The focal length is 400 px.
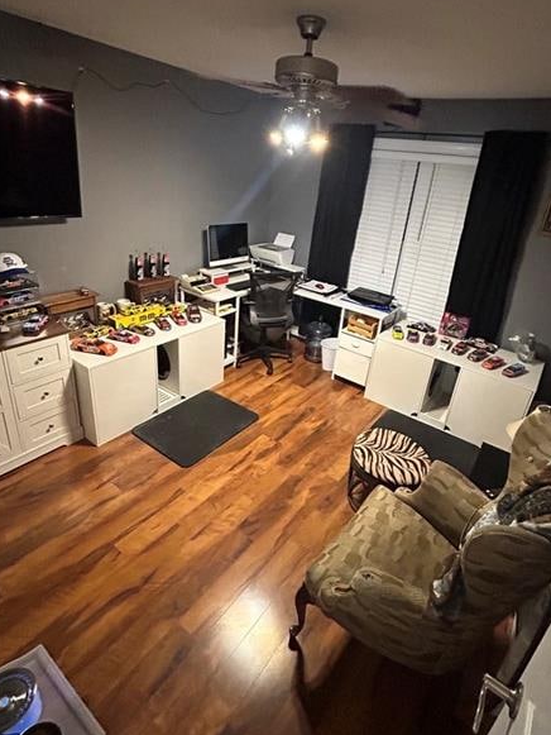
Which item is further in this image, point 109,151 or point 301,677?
point 109,151

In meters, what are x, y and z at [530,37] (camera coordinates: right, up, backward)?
(0.90, 1.16, -1.28)

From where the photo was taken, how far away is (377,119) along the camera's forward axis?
112 inches

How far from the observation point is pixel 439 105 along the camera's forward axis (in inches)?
102

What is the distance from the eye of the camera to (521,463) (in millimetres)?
1478

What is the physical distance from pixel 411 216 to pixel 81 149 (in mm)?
2307

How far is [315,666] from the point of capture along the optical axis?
1575 mm

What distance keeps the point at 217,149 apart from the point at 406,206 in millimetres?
1551

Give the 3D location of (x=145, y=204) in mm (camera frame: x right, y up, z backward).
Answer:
(-900, 1154, -2769)

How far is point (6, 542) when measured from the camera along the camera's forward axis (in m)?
1.93

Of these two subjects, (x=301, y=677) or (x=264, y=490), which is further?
(x=264, y=490)

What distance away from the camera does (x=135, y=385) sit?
2.54 meters

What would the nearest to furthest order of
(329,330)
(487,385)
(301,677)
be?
(301,677) < (487,385) < (329,330)

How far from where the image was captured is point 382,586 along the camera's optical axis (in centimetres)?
125

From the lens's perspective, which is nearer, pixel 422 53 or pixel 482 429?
pixel 422 53

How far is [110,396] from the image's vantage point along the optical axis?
2432mm

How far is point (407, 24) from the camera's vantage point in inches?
52.6

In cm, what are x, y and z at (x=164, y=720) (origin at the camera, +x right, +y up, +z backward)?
(-35, -112, -142)

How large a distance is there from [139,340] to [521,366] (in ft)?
7.90

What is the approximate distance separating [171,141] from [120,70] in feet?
1.74

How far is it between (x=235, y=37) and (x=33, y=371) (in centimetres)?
190

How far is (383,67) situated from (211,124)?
4.96ft

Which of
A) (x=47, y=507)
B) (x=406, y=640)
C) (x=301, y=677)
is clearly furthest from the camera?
(x=47, y=507)
